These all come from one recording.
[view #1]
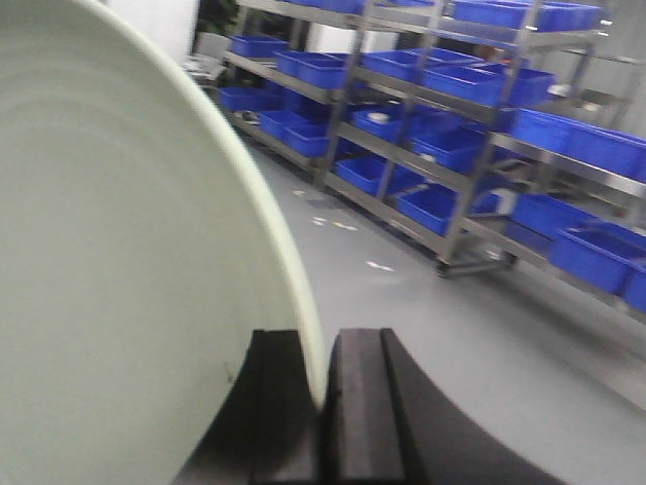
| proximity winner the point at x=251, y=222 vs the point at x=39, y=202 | the point at x=251, y=222 |
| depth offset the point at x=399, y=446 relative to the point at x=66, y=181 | -0.07 metres |
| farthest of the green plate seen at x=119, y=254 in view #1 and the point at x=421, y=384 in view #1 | the green plate seen at x=119, y=254 in view #1 |
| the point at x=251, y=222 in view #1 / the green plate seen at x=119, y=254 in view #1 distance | 0.05 metres |
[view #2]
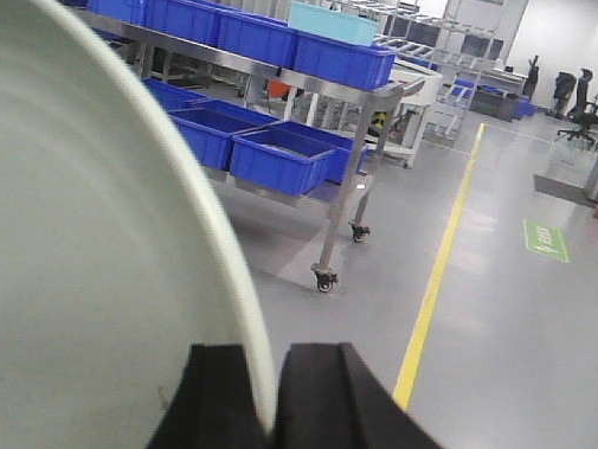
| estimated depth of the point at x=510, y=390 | 2.11 metres |
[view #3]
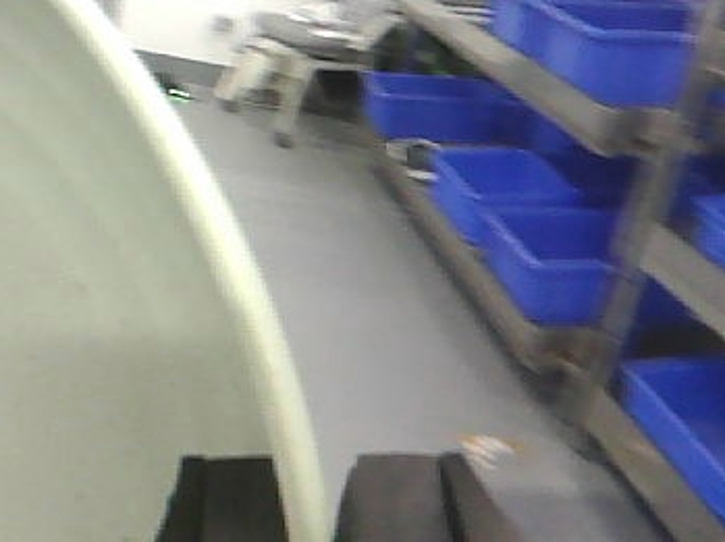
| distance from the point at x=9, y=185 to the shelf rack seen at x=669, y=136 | 1.95 metres |
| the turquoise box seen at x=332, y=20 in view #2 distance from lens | 2.12 metres |
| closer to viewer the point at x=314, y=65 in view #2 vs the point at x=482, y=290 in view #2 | the point at x=314, y=65 in view #2 |
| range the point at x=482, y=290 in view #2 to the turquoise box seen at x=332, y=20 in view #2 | 1.45 metres |
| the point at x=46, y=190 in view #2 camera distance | 0.14 metres |
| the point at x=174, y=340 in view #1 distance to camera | 0.15 metres |
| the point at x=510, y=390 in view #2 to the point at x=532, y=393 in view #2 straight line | 0.08 metres |
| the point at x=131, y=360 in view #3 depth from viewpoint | 0.13 metres |
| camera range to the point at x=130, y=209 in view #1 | 0.15 metres |
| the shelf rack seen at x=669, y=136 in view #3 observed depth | 1.97 metres |
